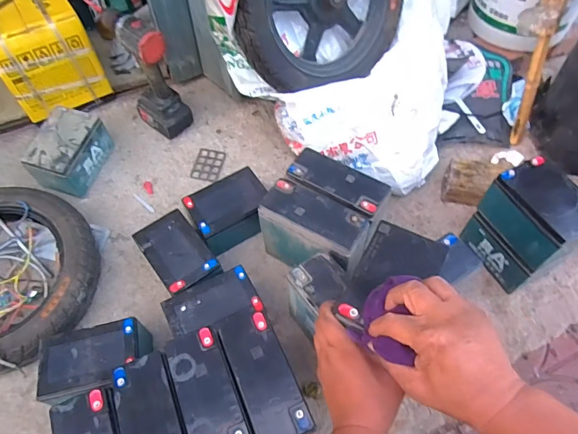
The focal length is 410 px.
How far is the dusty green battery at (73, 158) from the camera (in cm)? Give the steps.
Edges: (92, 113), (46, 188)
Actual size: about 18.5 cm
Apparent size = sqrt((92 - 46)^2 + (188 - 113)^2) = 88 px
Depth = focal length * actual size / apparent size = 410 * 18.5 / 88 = 86.2 cm
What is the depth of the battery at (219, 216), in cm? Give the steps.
Edges: (195, 227), (266, 189)
Actual size: about 16.0 cm
Apparent size = sqrt((266 - 195)^2 + (227 - 189)^2) = 81 px
Depth = focal length * actual size / apparent size = 410 * 16.0 / 81 = 81.0 cm
